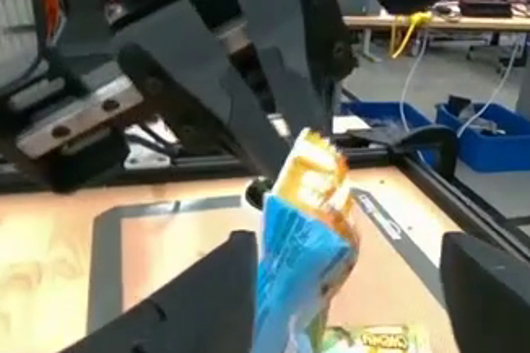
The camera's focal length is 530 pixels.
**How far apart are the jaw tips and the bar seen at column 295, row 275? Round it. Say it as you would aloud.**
two centimetres

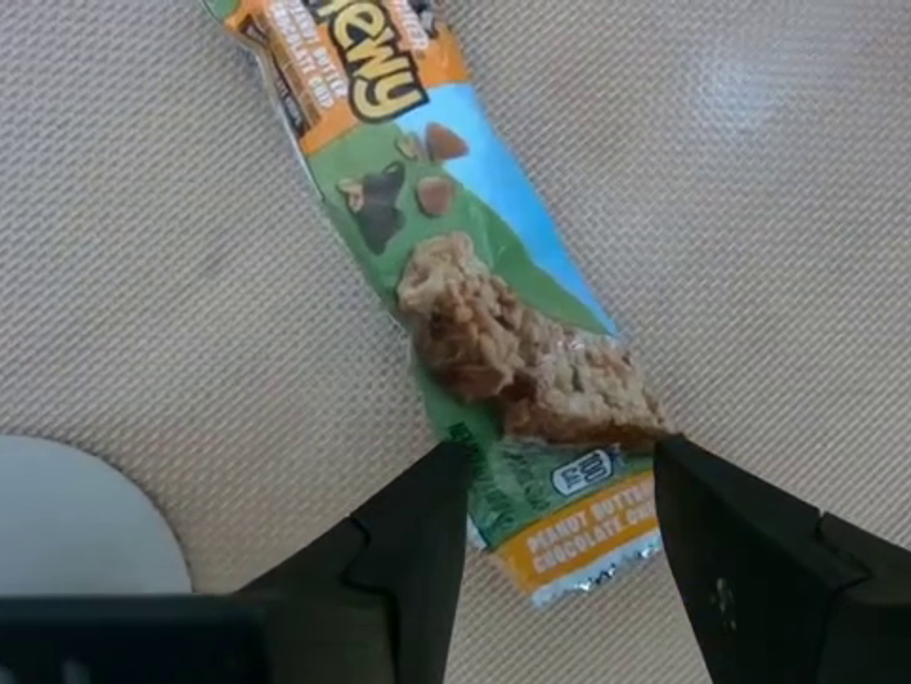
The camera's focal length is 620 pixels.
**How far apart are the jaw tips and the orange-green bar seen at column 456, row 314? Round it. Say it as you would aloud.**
three centimetres

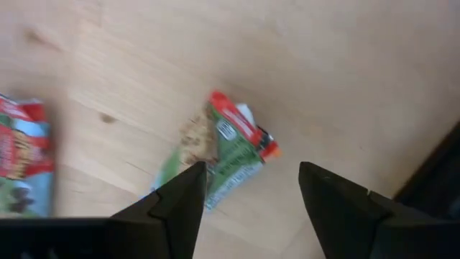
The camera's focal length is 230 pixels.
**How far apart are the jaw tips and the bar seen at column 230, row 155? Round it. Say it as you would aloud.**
two centimetres

